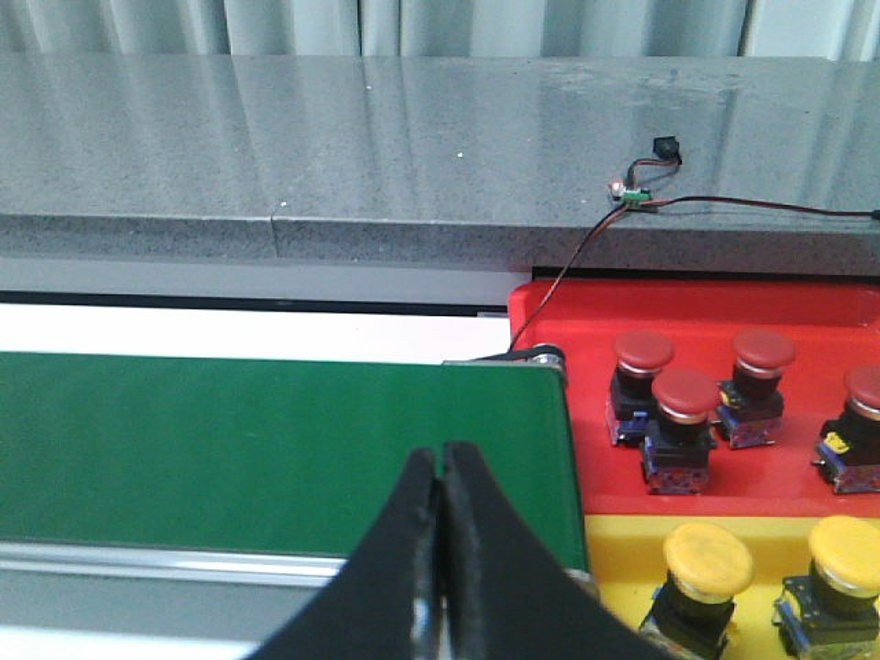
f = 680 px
Query: To centre the yellow tray seen at <624, 542> in a zoomed-in view, which direction should the view window pan, left or right?
Result: Right.
Query: To spot the red button seen at <682, 391> near the end of an edge-to-edge sweep of the photo, should the sweep begin at the right or left edge?
Result: Left.
